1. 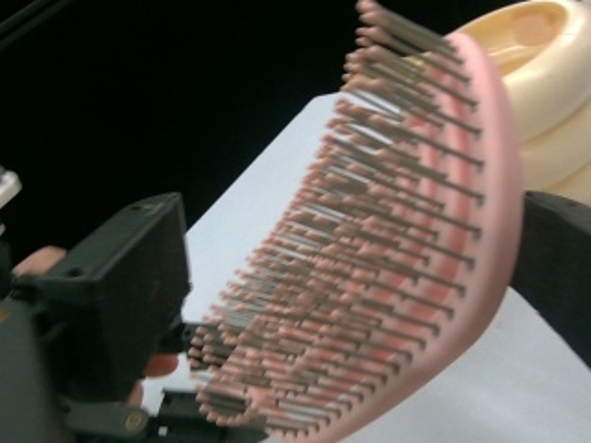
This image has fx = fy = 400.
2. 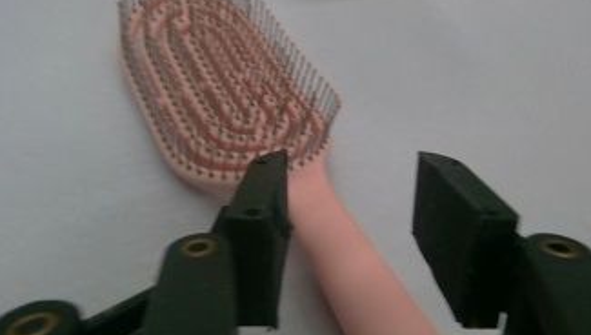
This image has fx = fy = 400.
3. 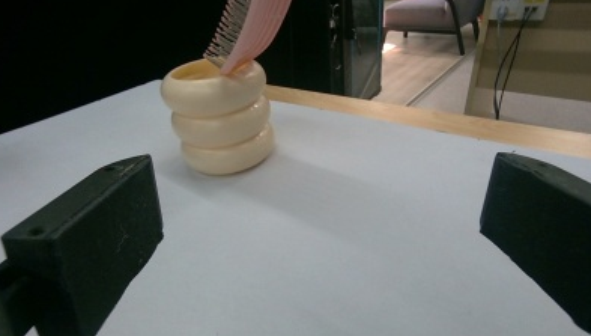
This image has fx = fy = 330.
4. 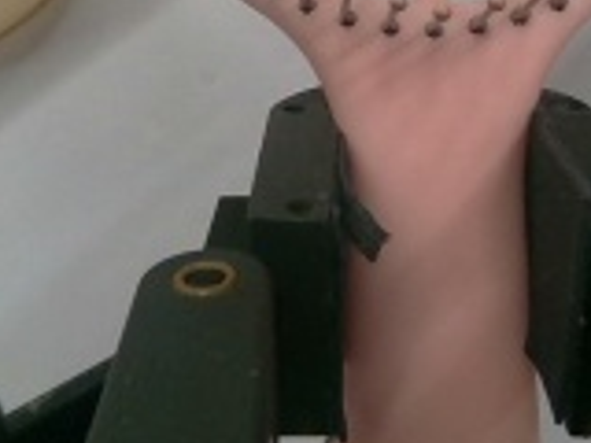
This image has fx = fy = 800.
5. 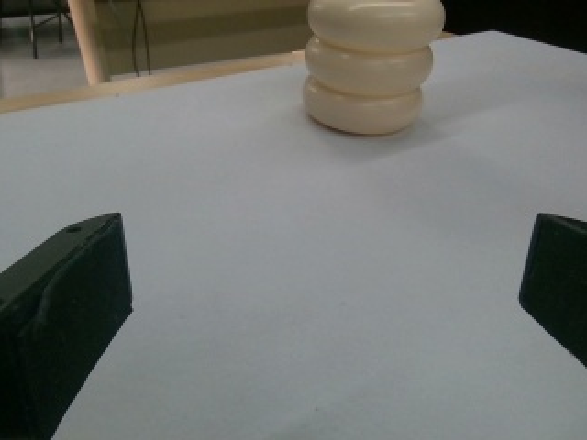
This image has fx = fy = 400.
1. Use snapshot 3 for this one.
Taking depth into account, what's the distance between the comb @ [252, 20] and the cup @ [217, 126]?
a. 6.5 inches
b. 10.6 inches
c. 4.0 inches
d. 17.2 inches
c
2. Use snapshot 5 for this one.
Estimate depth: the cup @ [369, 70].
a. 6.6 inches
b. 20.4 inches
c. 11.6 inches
c
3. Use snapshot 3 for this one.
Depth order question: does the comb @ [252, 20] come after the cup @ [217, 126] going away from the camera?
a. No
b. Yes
a
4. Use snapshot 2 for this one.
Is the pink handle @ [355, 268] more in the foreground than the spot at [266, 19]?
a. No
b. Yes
b
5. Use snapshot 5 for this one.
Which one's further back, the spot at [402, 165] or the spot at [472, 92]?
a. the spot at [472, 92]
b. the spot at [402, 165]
a
